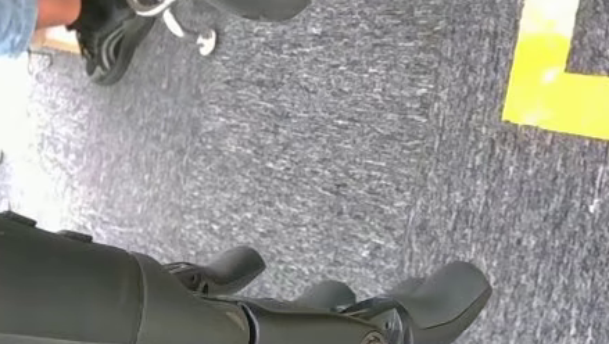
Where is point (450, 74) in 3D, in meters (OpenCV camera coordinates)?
(0.158, -0.106, 0.635)

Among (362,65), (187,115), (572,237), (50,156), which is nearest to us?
(572,237)

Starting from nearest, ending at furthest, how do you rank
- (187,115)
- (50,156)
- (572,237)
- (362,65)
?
(572,237)
(362,65)
(187,115)
(50,156)

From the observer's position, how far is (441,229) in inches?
24.82

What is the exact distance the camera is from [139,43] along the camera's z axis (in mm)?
1158

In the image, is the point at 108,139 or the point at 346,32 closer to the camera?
the point at 346,32

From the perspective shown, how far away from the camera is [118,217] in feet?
3.797

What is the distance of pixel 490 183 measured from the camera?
0.592 metres

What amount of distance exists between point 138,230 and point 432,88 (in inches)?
25.94

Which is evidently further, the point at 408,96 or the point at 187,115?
the point at 187,115

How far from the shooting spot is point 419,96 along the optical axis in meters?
0.662

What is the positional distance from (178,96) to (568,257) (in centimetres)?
71.2

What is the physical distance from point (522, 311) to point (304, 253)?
0.993 ft

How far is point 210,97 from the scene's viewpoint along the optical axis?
0.967m

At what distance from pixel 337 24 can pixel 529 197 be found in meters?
0.343

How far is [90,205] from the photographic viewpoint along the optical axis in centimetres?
125.1

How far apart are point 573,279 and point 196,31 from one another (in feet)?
2.374

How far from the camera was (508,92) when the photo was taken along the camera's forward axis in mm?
582

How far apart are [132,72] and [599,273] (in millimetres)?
934

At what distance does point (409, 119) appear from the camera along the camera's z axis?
2.202 ft

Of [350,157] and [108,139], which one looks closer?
[350,157]

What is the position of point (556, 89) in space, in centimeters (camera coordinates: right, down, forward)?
(23.7, -7.7, 54.6)

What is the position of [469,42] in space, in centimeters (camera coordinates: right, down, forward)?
(17.5, -13.7, 62.0)
